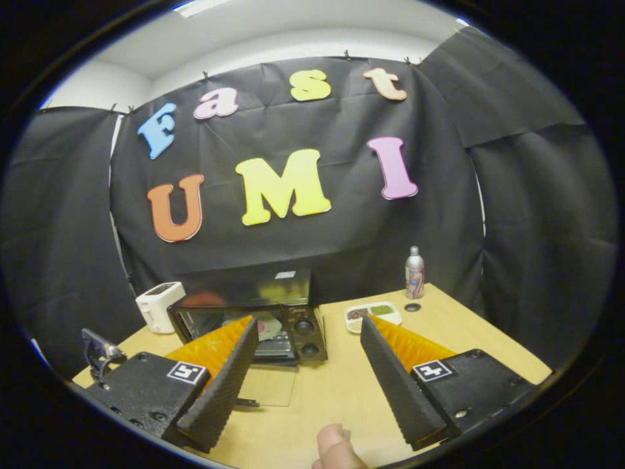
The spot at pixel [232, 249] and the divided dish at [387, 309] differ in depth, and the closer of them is the divided dish at [387, 309].
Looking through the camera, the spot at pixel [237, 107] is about 73.3 cm away.
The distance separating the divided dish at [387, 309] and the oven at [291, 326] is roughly 35.2 cm.
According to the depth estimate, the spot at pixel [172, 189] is 74.9 cm from the camera.
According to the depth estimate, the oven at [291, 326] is 36.8 cm from the camera.
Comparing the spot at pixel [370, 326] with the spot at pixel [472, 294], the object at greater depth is the spot at pixel [472, 294].
